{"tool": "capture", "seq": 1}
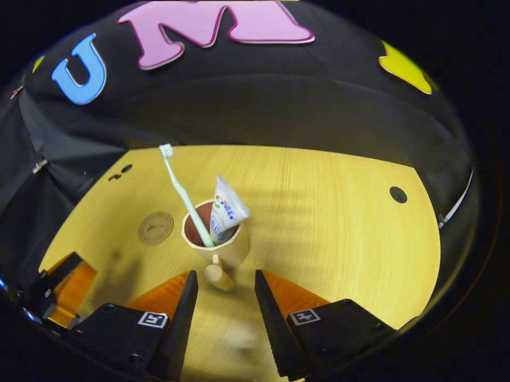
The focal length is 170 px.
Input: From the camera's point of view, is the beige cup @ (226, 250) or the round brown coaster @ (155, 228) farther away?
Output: the round brown coaster
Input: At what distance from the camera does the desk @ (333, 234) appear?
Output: Close to 10.0 in.
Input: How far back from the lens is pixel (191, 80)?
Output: It's about 10.7 in away.
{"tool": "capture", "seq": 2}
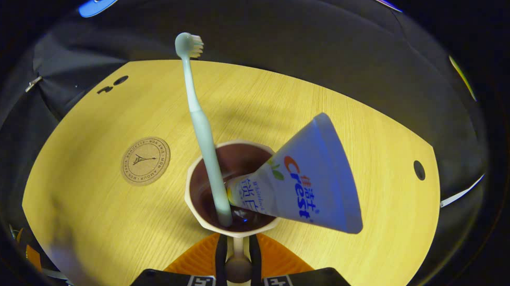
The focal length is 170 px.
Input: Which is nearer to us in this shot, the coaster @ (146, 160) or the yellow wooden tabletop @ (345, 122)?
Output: It's the coaster.
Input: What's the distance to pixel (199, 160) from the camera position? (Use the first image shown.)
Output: Maybe 18.0 in.
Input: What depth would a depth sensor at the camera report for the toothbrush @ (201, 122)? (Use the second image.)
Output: I'd say 4.2 in.
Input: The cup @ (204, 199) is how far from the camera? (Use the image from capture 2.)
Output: 4.8 in, roughly.
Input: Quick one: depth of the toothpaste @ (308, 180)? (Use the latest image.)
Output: 2.1 in, roughly.
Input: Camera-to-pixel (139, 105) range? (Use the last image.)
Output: 11.6 in, roughly.
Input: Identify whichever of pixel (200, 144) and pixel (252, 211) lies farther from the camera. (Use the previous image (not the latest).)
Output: pixel (200, 144)
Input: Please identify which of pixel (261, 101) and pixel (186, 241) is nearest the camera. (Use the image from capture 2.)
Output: Pixel (186, 241), by the look of it.
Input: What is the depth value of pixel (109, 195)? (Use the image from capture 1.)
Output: Its depth is about 16.3 in.
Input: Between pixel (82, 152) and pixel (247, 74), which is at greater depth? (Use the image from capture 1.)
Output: I'd go with pixel (82, 152).
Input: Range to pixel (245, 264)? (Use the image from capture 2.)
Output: Around 3.3 in.
